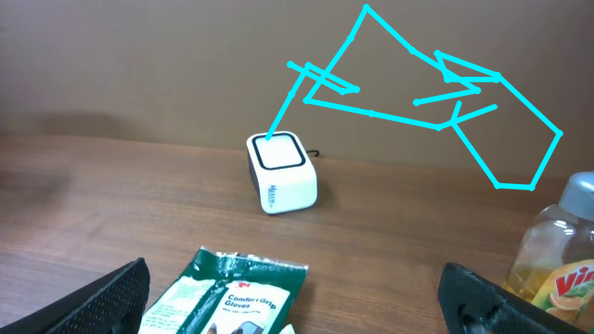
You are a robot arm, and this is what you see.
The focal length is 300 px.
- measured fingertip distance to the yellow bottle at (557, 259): 0.242 meters
